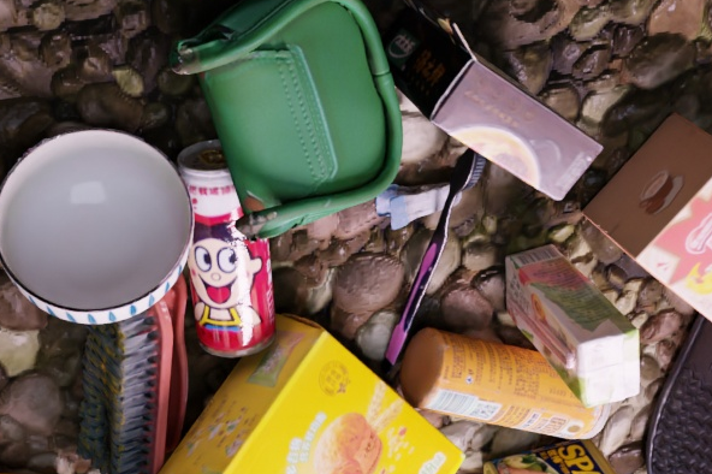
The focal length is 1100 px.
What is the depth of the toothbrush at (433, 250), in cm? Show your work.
Opposite edges: (476, 152), (382, 366)
True size across the view ≈ 16.0 cm
Size in pixels = √((476 - 382)² + (366 - 152)²) = 234 px
Depth = focal length × true size / size in pixels = 1100 × 16.0 / 234 = 75.2 cm
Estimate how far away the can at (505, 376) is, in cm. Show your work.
Opposite edges: (400, 364), (610, 409)
True size across the view ≈ 15.5 cm
Size in pixels = √((610 - 400)² + (409 - 364)²) = 215 px
Depth = focal length × true size / size in pixels = 1100 × 15.5 / 215 = 79.3 cm
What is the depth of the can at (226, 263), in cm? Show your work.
Opposite edges: (218, 140), (238, 358)
True size across the view ≈ 13.9 cm
Size in pixels = √((238 - 218)² + (358 - 140)²) = 219 px
Depth = focal length × true size / size in pixels = 1100 × 13.9 / 219 = 69.8 cm
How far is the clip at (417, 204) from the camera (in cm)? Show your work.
Opposite edges: (375, 201), (446, 200)
True size across the view ≈ 4.7 cm
Size in pixels = √((446 - 375)² + (201 - 200)²) = 71 px
Depth = focal length × true size / size in pixels = 1100 × 4.7 / 71 = 72.8 cm
